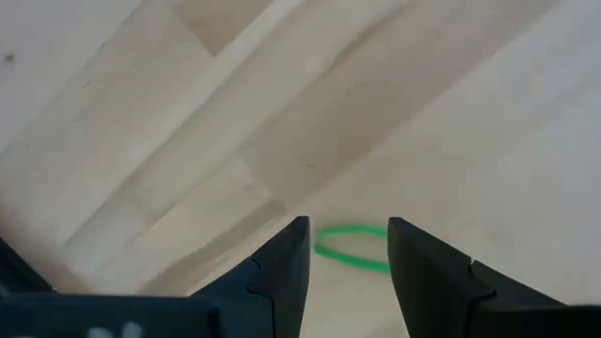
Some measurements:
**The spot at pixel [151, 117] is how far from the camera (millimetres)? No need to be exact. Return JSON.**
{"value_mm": 186}

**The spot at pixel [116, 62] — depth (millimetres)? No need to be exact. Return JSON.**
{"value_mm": 182}

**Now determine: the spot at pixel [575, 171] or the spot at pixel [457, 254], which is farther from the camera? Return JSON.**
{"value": "spot at pixel [575, 171]"}

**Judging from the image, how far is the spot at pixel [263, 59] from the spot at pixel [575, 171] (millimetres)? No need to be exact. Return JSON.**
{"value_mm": 181}

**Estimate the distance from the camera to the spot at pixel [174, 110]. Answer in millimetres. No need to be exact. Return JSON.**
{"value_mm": 184}

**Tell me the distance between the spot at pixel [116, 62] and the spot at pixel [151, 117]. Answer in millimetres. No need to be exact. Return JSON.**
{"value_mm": 35}

